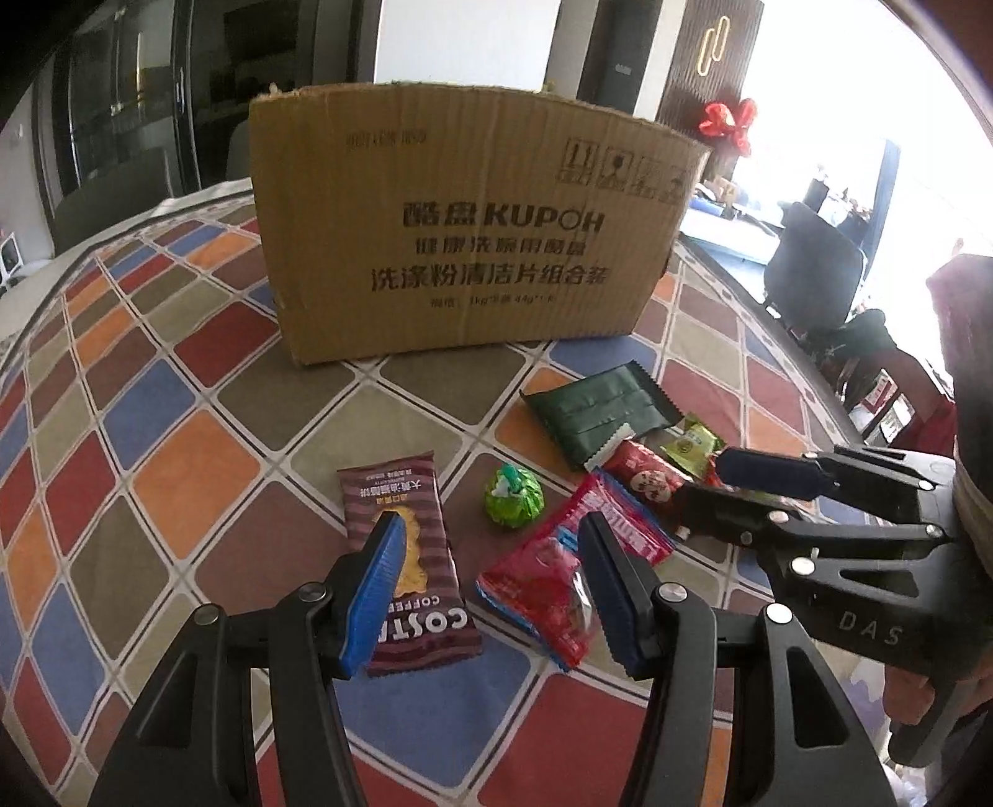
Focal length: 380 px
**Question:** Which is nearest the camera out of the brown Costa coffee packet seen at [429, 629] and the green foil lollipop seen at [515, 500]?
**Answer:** The brown Costa coffee packet

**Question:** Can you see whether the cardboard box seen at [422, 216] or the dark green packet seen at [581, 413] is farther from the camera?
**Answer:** The dark green packet

